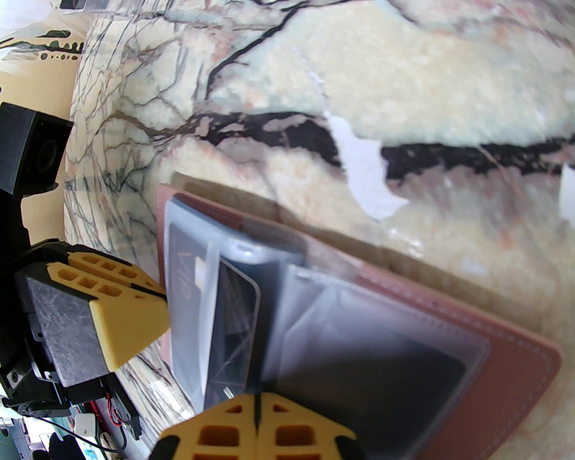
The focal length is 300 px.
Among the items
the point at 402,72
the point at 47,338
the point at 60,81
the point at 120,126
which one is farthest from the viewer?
the point at 60,81

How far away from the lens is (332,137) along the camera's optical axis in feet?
0.249

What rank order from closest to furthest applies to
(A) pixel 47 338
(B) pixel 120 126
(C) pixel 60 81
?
(A) pixel 47 338
(B) pixel 120 126
(C) pixel 60 81

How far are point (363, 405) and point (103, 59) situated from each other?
340 millimetres

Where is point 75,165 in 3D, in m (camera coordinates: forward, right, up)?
(0.329, -0.238, 0.087)

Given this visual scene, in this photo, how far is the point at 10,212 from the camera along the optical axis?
12.3 cm

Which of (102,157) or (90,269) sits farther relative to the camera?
(102,157)

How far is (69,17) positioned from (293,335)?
625mm

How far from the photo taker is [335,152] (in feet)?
0.249

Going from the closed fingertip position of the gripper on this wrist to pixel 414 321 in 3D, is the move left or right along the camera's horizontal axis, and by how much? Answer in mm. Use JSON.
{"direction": "right", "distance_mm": 32}

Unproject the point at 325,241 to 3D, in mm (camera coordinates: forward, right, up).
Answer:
(81, 18, -3)

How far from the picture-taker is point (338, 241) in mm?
78

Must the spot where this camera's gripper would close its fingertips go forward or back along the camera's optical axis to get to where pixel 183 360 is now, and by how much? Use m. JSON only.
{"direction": "forward", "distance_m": 0.035}

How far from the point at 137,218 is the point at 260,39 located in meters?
0.128

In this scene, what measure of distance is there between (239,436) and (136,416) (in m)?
0.272

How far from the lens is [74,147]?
0.336 metres

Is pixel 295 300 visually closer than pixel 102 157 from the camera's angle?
Yes

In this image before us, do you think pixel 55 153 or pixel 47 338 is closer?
pixel 47 338

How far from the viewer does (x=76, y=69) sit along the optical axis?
0.412m

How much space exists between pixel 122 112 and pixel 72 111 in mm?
279

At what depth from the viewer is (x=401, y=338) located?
0.060 m

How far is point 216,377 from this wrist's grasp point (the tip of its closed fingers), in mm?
24

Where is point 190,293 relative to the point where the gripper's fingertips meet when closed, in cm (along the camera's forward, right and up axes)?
(1.8, -2.7, 2.6)

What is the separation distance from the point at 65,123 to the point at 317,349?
0.155 metres

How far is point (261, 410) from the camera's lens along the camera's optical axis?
72 millimetres

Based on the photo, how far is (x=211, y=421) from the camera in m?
0.066

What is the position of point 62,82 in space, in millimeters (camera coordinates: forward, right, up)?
(403, -360, 274)
